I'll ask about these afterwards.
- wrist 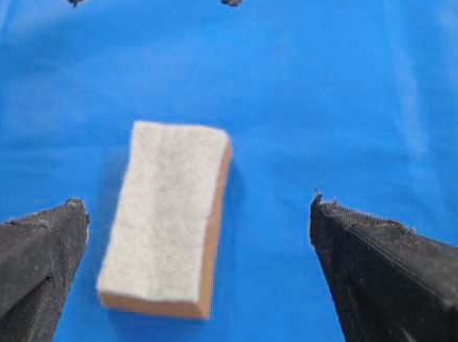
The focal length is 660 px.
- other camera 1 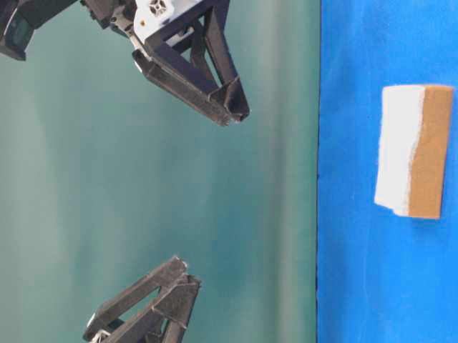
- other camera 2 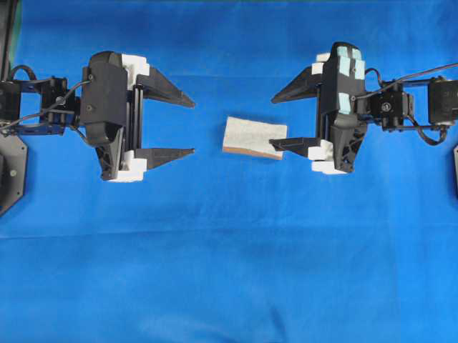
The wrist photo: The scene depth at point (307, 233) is 14.6 inches.
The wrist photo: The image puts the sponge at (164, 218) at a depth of 13.6 inches.
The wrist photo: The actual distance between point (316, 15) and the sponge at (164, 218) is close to 7.1 inches.
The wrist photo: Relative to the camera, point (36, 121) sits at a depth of 16.4 inches.
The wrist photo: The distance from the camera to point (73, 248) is 6.0 inches.
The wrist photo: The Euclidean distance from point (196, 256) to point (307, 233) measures 2.8 inches.
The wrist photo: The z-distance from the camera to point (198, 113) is 16.2 inches.
